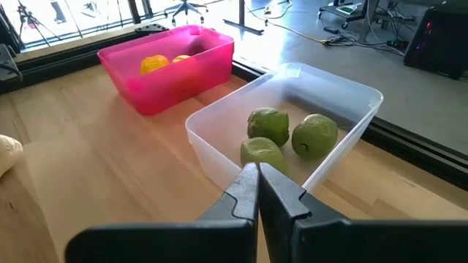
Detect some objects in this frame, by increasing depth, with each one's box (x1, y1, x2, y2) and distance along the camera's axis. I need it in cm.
1. green lime: [241, 137, 287, 175]; 22.9 cm
2. green lime: [292, 114, 338, 159]; 24.7 cm
3. green lime: [247, 107, 290, 147]; 26.3 cm
4. beige round object: [0, 135, 23, 177]; 26.4 cm
5. clear plastic bin: [186, 64, 383, 191]; 26.5 cm
6. pink plastic bin: [98, 26, 234, 115]; 36.1 cm
7. yellow fruit: [140, 55, 169, 75]; 36.5 cm

